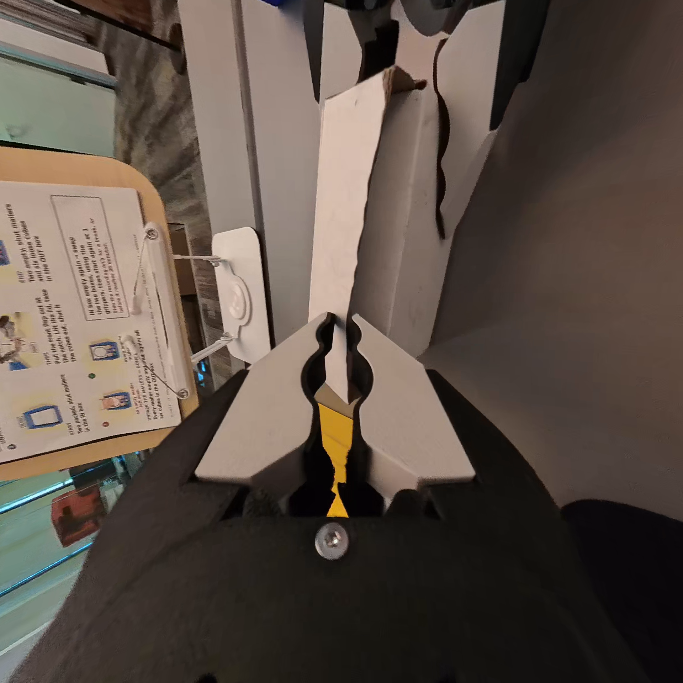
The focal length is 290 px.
Input: Camera distance of the instruction sheet near [74, 296]? I need it in cm.
Output: About 30.8 cm.
Input: Where along the depth axis is the mailer box near [343, 222], counting from the camera? I need it in cm.
Output: About 14.2 cm.
Input: In terms of distance from the camera, does the spot at [4, 46] exceed the spot at [638, 436]? Yes or no?
Output: Yes.
Input: The spot at [193, 294] farther than the spot at [511, 89] by? I need it in cm.
Output: About 251.9 cm.
Input: Range to the spot at [112, 338]? I need it in cm.
Output: About 33.1 cm.
